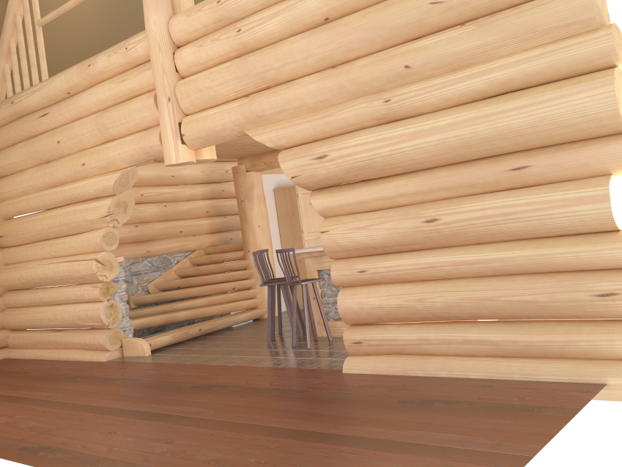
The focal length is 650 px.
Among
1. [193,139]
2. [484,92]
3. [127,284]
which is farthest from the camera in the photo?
[127,284]

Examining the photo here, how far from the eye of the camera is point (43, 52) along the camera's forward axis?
10526 millimetres

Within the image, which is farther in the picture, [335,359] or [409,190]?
[335,359]

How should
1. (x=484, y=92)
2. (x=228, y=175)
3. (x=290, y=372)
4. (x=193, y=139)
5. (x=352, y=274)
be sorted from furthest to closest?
(x=228, y=175)
(x=193, y=139)
(x=290, y=372)
(x=352, y=274)
(x=484, y=92)

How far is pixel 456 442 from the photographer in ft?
14.2

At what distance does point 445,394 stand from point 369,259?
167cm

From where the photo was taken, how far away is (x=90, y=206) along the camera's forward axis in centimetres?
984

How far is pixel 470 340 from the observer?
19.5ft

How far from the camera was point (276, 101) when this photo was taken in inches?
282

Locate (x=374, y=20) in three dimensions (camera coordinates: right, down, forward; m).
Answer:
(0.62, -2.06, 6.27)

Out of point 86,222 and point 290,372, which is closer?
point 290,372

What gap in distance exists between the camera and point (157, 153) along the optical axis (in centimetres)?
865

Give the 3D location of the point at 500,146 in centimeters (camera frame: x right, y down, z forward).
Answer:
(165, -76, 564)

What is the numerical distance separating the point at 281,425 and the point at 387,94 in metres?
3.25

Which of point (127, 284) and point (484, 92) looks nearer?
point (484, 92)

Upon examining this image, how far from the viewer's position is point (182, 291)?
11.8m

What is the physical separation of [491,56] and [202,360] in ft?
17.6

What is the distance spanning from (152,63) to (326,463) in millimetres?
5864

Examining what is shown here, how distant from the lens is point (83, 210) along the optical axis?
9.94 m

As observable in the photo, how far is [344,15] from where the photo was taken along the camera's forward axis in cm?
674

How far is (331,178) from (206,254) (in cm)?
675

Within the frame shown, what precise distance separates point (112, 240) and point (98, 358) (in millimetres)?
1771

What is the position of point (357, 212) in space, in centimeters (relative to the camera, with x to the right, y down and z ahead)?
(48, -22, 681)
